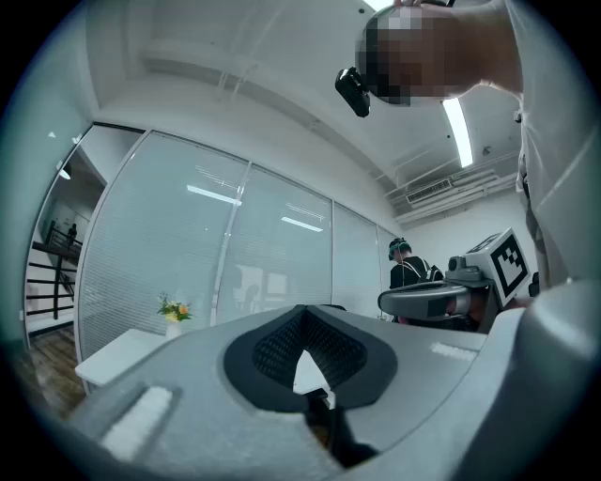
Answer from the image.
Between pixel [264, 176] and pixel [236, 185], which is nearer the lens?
Pixel [236, 185]
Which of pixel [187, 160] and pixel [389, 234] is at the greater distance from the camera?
Pixel [389, 234]
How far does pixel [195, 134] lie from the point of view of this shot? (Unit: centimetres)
102.1 centimeters
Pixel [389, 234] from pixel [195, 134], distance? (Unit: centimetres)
336.6 centimeters
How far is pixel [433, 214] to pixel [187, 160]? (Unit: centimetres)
415.7 centimeters
